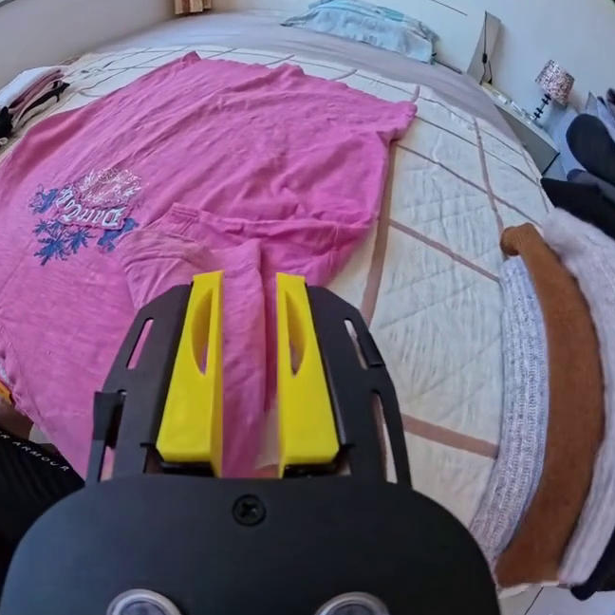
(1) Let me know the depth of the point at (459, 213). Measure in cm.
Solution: The depth is 30.8 cm.
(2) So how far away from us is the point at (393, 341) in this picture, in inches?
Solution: Somewhere near 8.0 in.
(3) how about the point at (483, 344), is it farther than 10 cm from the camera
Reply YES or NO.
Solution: YES.
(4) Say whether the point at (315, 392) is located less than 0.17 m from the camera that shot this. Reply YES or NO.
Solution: YES.
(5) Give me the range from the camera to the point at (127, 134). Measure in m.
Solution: 0.277 m, roughly.
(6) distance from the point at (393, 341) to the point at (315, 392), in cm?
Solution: It comes to 14.6 cm.
